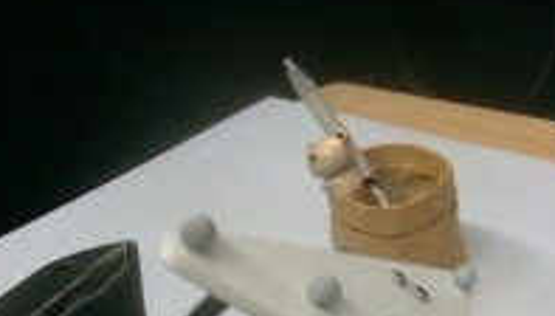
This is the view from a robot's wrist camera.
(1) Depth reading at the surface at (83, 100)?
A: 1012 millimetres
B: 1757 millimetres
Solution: A
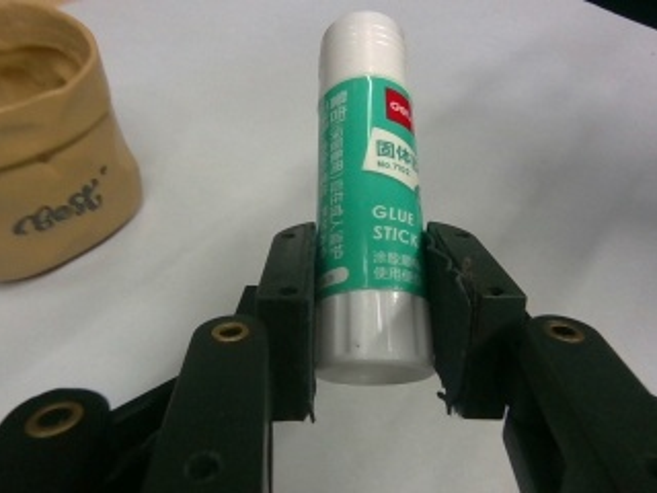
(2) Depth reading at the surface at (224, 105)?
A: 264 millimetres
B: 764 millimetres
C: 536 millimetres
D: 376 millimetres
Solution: A
